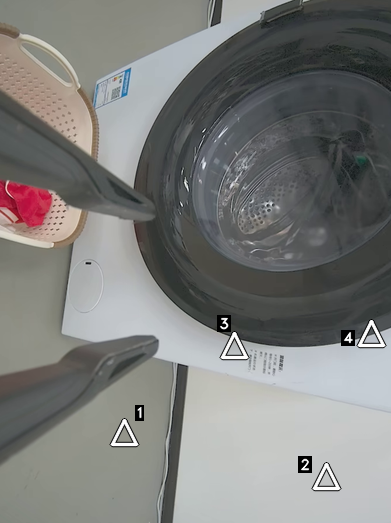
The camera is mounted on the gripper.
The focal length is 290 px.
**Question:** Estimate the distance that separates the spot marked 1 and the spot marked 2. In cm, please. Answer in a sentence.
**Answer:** From the spot marked 1 to the spot marked 2 it is 58.4 cm.

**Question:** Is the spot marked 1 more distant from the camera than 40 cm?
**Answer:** Yes.

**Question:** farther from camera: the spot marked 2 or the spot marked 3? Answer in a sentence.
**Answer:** Of the pair the spot marked 2 and the spot marked 3, the one farther out is the spot marked 2.

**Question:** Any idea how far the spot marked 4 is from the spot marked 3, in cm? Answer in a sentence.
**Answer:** The segment joining the spot marked 4 and the spot marked 3 has a length of 18.4 cm.

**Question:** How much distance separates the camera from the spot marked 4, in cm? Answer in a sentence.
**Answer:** In camera coordinates, the spot marked 4 has a depth of 30.2 cm.

